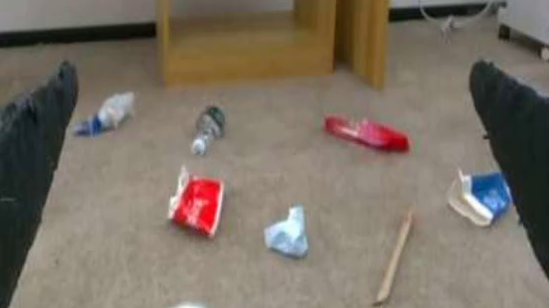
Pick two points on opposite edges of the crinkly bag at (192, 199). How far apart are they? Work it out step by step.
Physical size ≈ 9.6 cm
Edge pixels: (175, 194), (221, 210)
Size in the image = sqrt((221 - 175)^2 + (210 - 194)^2) = 49 px
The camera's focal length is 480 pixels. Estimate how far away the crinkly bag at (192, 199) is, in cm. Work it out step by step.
Depth = focal length * physical size / size in the image = 480 * 9.6 / 49 = 94.0 cm
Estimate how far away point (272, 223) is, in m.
0.979
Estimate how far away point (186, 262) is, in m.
0.882
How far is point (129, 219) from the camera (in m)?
0.985
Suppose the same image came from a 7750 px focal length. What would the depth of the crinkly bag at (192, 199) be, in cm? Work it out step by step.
Depth = focal length * physical size / size in the image = 7750 * 9.6 / 49 = 1518.4 cm
